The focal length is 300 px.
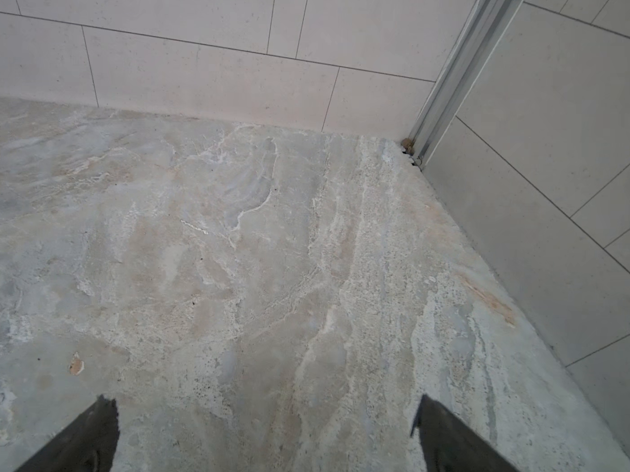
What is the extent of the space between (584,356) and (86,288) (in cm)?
42.0

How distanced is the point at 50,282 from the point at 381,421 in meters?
0.23

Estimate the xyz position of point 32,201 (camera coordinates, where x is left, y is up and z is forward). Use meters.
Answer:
(0.235, 0.027, 0.215)

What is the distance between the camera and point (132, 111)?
34.2 centimetres

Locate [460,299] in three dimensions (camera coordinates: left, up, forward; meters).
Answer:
(-0.119, -0.052, 0.279)

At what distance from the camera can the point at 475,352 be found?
0.25 meters

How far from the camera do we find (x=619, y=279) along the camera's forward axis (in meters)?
0.30

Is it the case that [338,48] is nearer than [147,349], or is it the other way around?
[147,349]

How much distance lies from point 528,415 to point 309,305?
6.20 inches

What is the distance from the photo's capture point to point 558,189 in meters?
0.34

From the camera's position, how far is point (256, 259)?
243 millimetres

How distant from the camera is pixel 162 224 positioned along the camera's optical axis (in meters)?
0.24

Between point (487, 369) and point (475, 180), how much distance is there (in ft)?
0.84

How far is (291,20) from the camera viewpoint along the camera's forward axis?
36.4cm

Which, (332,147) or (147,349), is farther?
(332,147)

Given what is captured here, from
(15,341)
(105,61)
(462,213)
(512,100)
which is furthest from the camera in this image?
(462,213)

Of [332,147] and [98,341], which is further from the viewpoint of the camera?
[332,147]

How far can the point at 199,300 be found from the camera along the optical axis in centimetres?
20.3

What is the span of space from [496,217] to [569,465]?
0.25 meters

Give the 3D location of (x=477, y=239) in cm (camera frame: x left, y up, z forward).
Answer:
(-19.7, -0.7, 41.9)

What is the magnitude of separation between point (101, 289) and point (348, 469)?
0.609 feet

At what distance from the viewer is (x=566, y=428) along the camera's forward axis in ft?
0.74

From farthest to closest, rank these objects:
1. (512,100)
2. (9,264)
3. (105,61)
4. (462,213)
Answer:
1. (462,213)
2. (512,100)
3. (105,61)
4. (9,264)
